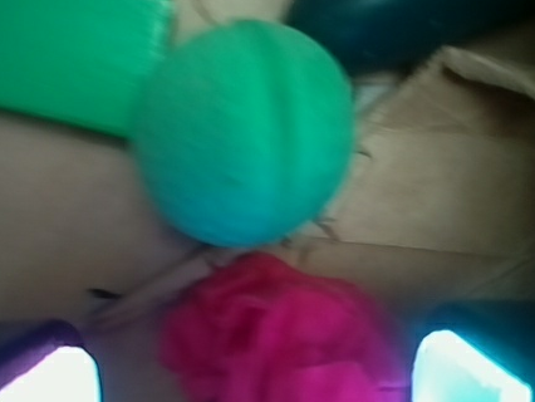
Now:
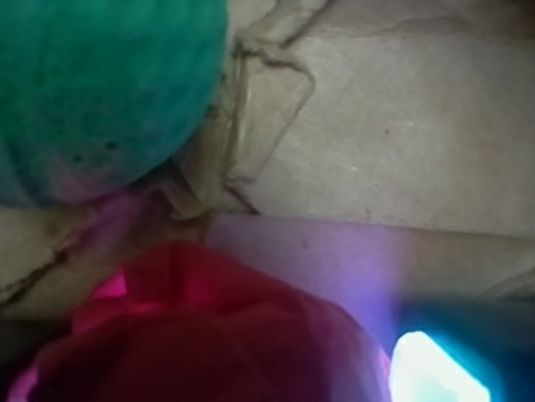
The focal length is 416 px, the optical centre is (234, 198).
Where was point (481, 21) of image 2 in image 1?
[475, 127]
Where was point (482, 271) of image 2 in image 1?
[468, 276]
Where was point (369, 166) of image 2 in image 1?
[404, 212]
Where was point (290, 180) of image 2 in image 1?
[356, 219]
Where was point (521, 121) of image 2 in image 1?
[495, 186]
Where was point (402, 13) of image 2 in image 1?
[428, 122]
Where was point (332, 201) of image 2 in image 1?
[380, 232]
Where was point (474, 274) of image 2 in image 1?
[463, 277]
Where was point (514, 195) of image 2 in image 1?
[489, 230]
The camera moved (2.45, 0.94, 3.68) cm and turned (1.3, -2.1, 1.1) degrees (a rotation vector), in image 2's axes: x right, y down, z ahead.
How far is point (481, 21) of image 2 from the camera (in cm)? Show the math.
In image 1: (475, 127)
Lens distortion: too large to triangulate
Estimated depth ≈ 5.6 cm
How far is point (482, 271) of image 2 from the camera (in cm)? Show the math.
In image 1: (468, 276)
Lens distortion: too large to triangulate
Estimated depth ≈ 6.2 cm
